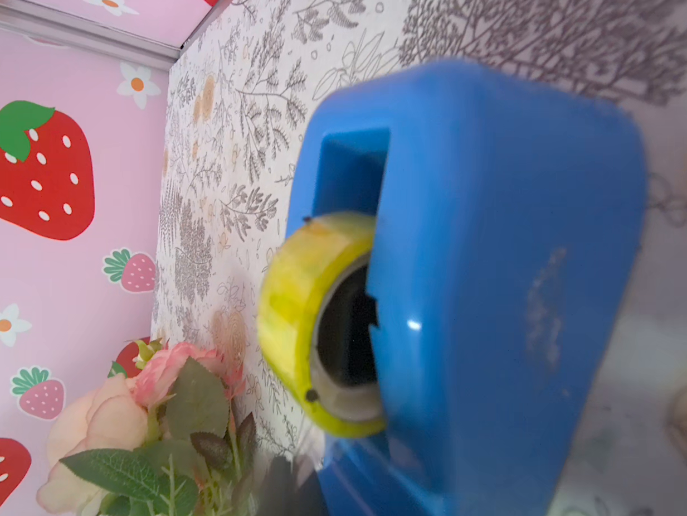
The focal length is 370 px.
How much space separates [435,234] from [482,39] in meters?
0.082

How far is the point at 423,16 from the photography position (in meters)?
0.133

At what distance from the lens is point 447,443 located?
0.068 m

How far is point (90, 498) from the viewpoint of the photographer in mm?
198

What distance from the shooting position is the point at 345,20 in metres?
0.169

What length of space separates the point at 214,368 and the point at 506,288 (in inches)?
10.27

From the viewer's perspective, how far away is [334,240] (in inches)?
2.81

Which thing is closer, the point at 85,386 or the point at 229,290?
the point at 229,290

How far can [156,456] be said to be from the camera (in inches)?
7.90

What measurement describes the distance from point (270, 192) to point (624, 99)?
17.1 cm

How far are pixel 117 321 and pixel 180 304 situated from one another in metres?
0.294

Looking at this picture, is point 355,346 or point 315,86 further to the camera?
point 315,86

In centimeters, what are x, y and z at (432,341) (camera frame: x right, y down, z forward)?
(1.3, 1.2, 6.1)

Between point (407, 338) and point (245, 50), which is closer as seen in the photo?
point (407, 338)

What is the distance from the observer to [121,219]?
22.75 inches

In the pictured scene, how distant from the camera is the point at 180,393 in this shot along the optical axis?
0.792 feet

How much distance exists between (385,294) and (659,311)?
0.054 m

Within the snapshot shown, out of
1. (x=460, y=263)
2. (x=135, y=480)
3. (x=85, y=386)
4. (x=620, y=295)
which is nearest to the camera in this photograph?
(x=460, y=263)

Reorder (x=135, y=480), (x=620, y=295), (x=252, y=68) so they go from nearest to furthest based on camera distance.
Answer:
(x=620, y=295) → (x=135, y=480) → (x=252, y=68)

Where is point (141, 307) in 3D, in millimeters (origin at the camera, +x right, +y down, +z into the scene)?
(-361, 83, 622)

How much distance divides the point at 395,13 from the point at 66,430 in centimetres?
27.4

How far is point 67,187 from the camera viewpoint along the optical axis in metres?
0.525

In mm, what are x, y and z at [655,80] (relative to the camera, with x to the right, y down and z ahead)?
(60, -32, 83)
